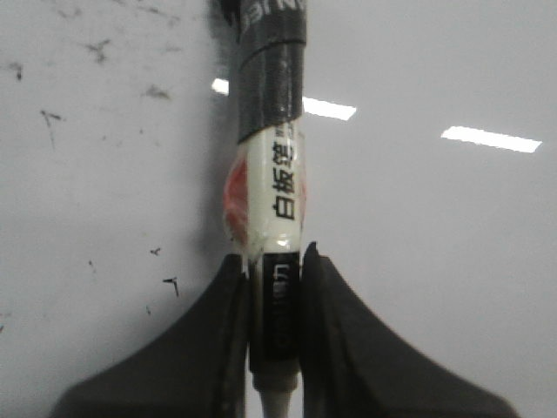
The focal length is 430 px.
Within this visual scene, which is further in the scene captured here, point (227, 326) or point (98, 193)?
point (98, 193)

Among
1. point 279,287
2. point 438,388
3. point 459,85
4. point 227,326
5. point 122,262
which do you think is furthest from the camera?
point 459,85

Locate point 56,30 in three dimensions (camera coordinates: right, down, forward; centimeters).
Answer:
(-6.3, -4.5, 12.2)

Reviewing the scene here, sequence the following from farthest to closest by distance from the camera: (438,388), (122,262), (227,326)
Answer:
(122,262)
(227,326)
(438,388)

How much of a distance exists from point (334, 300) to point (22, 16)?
0.11 m

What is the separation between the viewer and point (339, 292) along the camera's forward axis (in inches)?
3.95

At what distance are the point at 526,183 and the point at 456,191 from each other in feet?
0.11

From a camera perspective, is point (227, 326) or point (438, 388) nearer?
point (438, 388)

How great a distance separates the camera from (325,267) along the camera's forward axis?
112mm

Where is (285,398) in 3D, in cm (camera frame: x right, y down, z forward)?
(0.2, 5.5, 11.2)

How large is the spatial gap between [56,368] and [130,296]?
32 mm

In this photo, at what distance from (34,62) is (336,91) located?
3.62 inches

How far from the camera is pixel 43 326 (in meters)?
0.14

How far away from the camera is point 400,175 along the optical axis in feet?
0.52

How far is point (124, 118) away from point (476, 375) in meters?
0.17

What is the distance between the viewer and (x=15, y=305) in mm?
132

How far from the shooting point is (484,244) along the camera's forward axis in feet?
0.57

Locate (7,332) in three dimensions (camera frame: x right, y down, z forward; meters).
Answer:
(-0.084, 0.044, 0.133)

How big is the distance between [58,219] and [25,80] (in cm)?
4.1

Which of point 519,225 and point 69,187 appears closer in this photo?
point 69,187

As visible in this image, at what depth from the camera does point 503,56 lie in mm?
160

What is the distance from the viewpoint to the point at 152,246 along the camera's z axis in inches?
5.47

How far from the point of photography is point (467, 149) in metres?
0.16
